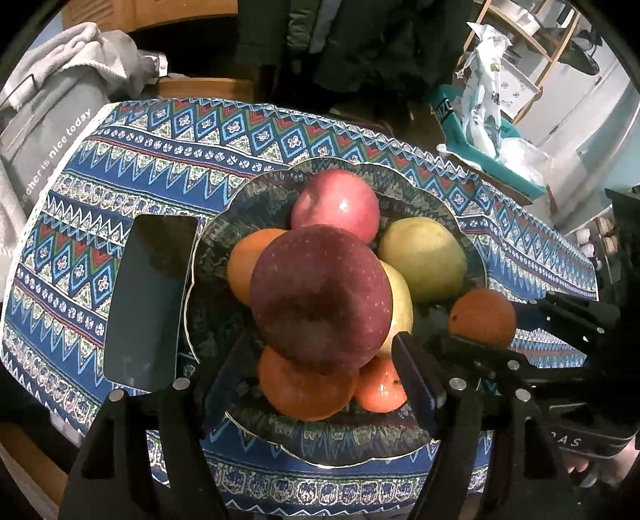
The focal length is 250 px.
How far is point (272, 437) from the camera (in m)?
0.12
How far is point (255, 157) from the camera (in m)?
0.24
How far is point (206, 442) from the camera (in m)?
0.13
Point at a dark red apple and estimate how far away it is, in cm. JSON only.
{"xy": [321, 300], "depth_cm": 9.4}
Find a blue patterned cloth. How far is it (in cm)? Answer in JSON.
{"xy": [156, 156], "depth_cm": 20.9}
